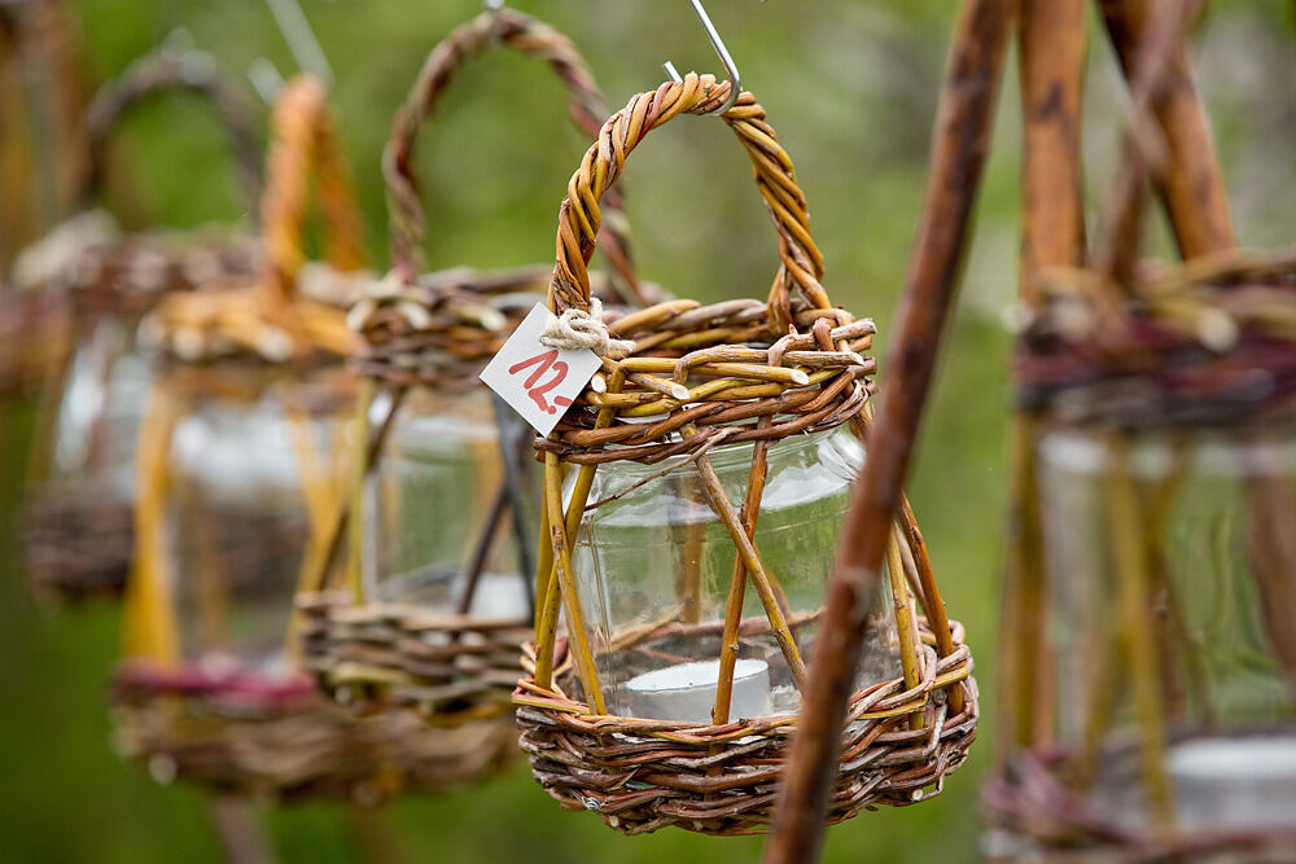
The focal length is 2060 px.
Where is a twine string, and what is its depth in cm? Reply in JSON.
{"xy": [585, 333], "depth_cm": 51.1}
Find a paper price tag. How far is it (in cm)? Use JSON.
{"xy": [538, 373], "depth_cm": 52.0}
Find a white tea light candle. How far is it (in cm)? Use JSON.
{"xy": [699, 692], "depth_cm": 52.6}
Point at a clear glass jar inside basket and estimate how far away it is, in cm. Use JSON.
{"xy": [696, 578], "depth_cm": 53.2}
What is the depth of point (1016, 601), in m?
0.625
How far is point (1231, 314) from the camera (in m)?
0.532
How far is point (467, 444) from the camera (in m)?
0.735
